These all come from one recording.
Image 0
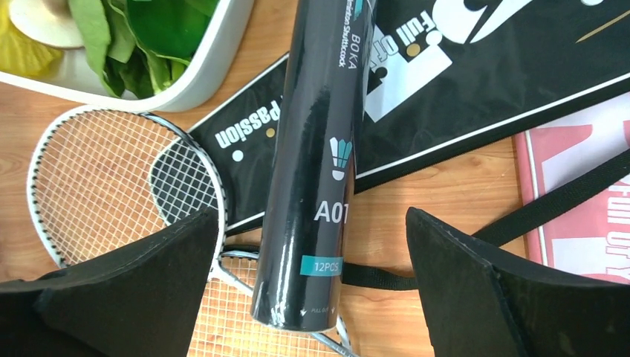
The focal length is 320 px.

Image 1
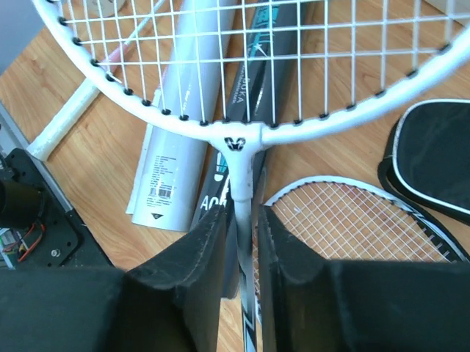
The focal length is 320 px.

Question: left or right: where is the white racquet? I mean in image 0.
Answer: left

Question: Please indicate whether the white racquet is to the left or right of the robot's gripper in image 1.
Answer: right

